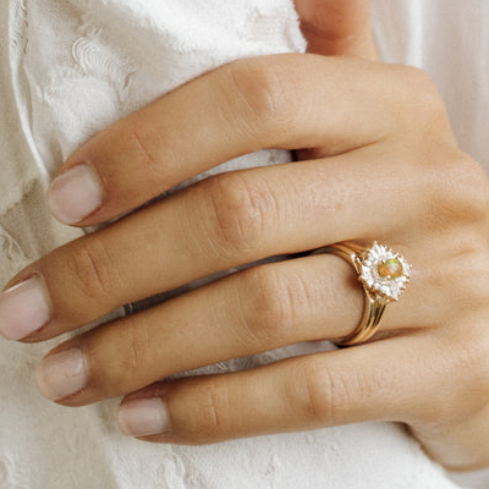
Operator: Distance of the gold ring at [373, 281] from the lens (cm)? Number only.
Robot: 25.5
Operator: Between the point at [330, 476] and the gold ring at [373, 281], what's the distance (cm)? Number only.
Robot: 4.7
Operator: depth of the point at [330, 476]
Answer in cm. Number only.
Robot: 27.1
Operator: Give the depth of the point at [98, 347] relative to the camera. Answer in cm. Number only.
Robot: 25.2
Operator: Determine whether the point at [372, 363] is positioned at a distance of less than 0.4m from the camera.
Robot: Yes.
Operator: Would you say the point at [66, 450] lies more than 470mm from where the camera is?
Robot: No.
